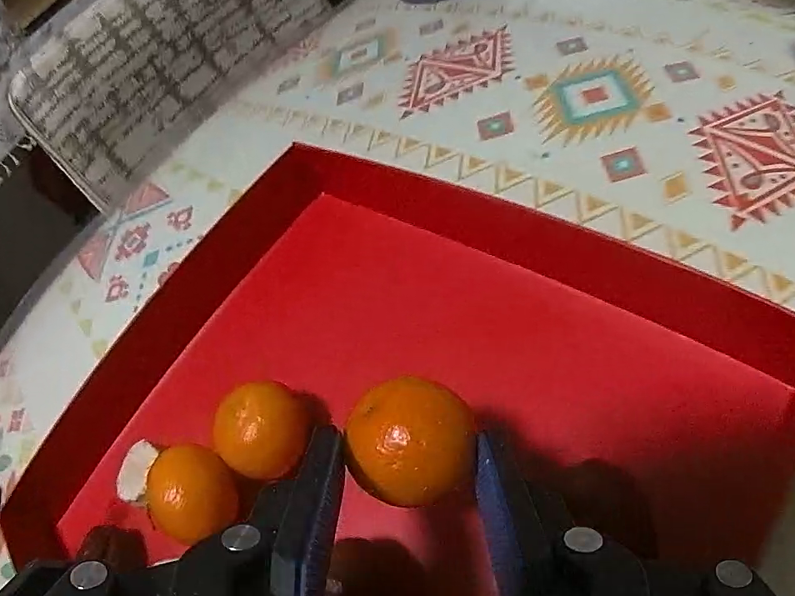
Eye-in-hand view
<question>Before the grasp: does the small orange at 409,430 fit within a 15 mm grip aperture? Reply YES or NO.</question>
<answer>NO</answer>
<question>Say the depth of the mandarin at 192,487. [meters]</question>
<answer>Maybe 0.147 m.</answer>
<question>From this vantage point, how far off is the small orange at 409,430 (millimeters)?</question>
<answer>The small orange at 409,430 sits about 112 mm away.</answer>
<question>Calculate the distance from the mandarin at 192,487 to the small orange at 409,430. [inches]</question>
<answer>3.3 in</answer>
